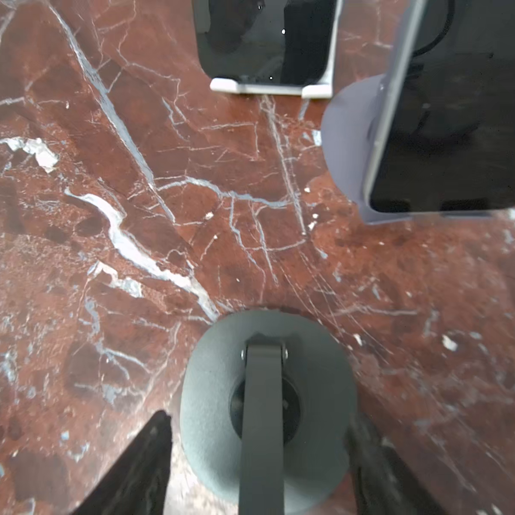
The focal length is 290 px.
Tell me whether the phone at <507, 76> is left or right of the end effector.
right
if the hand moves 80 mm straight ahead, does it still fall short of the phone at <507, 76>
Write 1 for yes and 0 for no.
0
Tell me the up/down offset of the phone at <507, 76> relative to the end effector's line of sight in the wrist image.
up: 94 mm
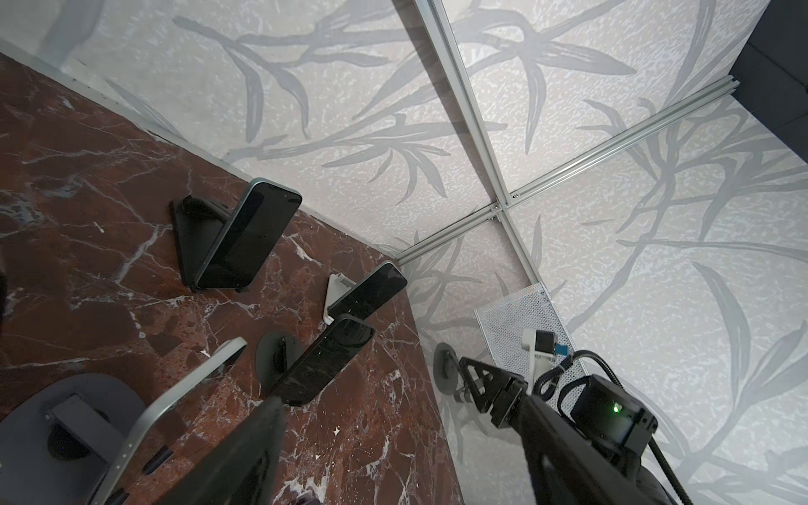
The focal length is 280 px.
Tell me whether the dark phone at <343, 339> is left or right of the end effector.
left
if the hand moves 100 mm straight ahead, does it still fall short of the black stand at <279, 349>
Write 1 for yes and 0 for no.
1
